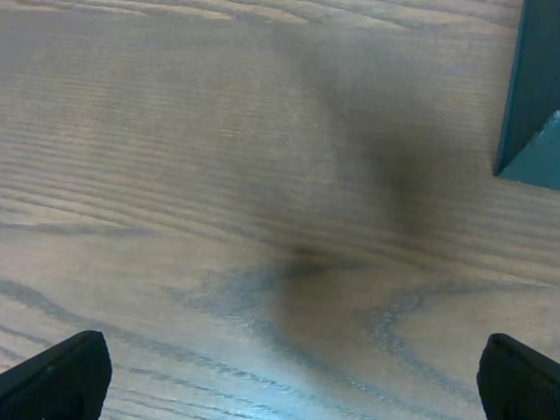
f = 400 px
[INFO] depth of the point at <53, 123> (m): 0.311
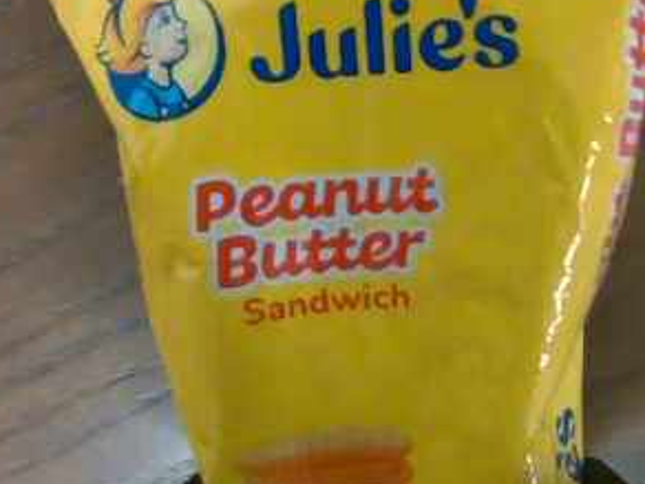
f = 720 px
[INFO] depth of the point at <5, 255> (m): 0.099
